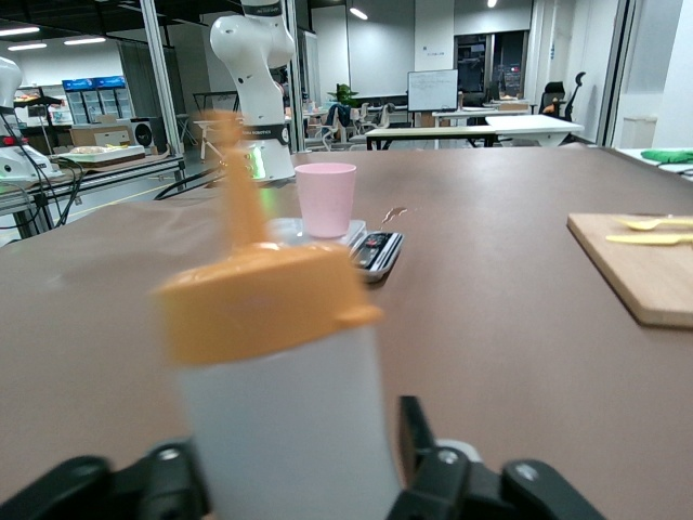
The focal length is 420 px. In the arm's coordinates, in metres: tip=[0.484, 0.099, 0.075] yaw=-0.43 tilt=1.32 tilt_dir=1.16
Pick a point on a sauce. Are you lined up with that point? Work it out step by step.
Sauce: pixel (276, 402)
Spot straight below the gripper: below the picture
Offset right in the picture: about -0.006 m
Offset up in the picture: about -0.042 m (measured in the arm's xy plane; from this camera angle, the point appears above the landing spot)
Picture right, in the arm's axes = (cos(yaw), sin(yaw)) = (cos(-0.43), sin(-0.43)) = (0.909, -0.417)
Picture up, in the arm's axes = (-sin(yaw), cos(yaw)) = (0.417, 0.909)
Move = offset right * picture right + offset up * picture up = -0.006 * (0.909, -0.417) + (-0.042) * (0.417, 0.909) = (-0.023, -0.036) m
New position = tip + move = (0.484, 0.099) + (-0.023, -0.036) = (0.461, 0.063) m
Length of the move = sqrt((-0.023)^2 + (-0.036)^2) = 0.043 m
Lined up (within 0.02 m)? 0.043 >= 0.02, so no
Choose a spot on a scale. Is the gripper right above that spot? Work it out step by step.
Scale: pixel (374, 251)
Spot straight below the gripper: below the picture
Offset right in the picture: about 0.041 m
Offset up in the picture: about 0.354 m
Picture right, in the arm's axes = (cos(yaw), sin(yaw)) = (cos(-0.43), sin(-0.43)) = (0.909, -0.417)
Picture up, in the arm's axes = (-sin(yaw), cos(yaw)) = (0.417, 0.909)
Move = offset right * picture right + offset up * picture up = 0.041 * (0.909, -0.417) + 0.354 * (0.417, 0.909) = (0.185, 0.305) m
New position = tip + move = (0.484, 0.099) + (0.185, 0.305) = (0.669, 0.404) m
Length of the move = sqrt(0.185^2 + 0.305^2) = 0.357 m
Lined up (within 0.02 m)? 0.357 >= 0.02, so no
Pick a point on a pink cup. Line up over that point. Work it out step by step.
Pink cup: pixel (325, 198)
Spot straight below the gripper: below the picture
Offset right in the picture: about -0.013 m
Offset up in the picture: about 0.357 m
Picture right, in the arm's axes = (cos(yaw), sin(yaw)) = (cos(-0.43), sin(-0.43)) = (0.909, -0.417)
Picture up, in the arm's axes = (-sin(yaw), cos(yaw)) = (0.417, 0.909)
Move = offset right * picture right + offset up * picture up = -0.013 * (0.909, -0.417) + 0.357 * (0.417, 0.909) = (0.137, 0.330) m
New position = tip + move = (0.484, 0.099) + (0.137, 0.330) = (0.621, 0.429) m
Length of the move = sqrt(0.137^2 + 0.330^2) = 0.357 m
Lined up already (within 0.02 m)? 0.357 >= 0.02, so no
